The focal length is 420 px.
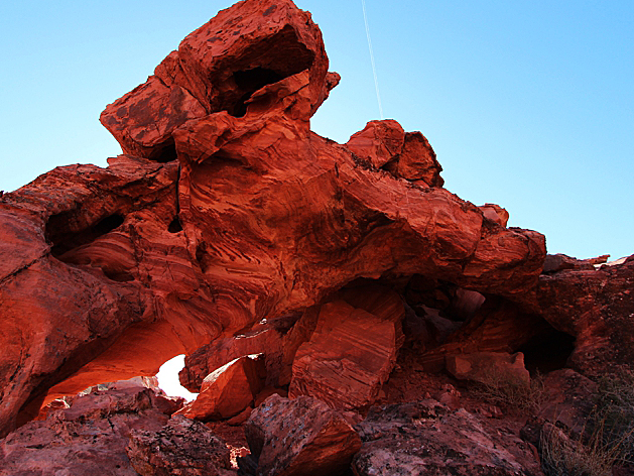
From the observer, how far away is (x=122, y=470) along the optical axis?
3.45m

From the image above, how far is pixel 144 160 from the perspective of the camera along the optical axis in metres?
7.68

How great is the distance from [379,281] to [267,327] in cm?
354

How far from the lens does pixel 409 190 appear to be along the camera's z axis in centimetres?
788

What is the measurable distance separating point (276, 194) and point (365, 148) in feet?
19.0

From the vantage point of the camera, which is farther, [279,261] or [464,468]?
[279,261]

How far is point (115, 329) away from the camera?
5585mm

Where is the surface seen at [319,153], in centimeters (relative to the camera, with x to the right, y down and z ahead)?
(3, -145, 714)

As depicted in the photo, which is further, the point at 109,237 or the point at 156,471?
the point at 109,237

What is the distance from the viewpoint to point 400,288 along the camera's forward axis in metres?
10.7

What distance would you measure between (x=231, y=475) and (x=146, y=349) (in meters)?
3.72

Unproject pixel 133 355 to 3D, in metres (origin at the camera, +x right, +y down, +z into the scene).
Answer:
(-2.97, 1.90, 6.58)

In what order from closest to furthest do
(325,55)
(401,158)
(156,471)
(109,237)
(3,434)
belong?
(156,471) → (3,434) → (109,237) → (325,55) → (401,158)

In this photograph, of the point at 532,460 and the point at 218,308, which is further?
the point at 218,308

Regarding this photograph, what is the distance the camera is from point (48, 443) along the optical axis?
145 inches

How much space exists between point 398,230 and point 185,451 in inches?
209

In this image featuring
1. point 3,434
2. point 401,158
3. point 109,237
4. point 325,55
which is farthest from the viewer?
point 401,158

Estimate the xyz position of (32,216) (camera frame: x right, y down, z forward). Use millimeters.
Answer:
(-3888, -300, 5490)

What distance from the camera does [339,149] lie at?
7.39 m

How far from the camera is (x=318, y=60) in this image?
779 centimetres

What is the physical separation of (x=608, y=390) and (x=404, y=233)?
425cm

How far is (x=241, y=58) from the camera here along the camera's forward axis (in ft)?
23.8

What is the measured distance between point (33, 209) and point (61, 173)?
1.08m
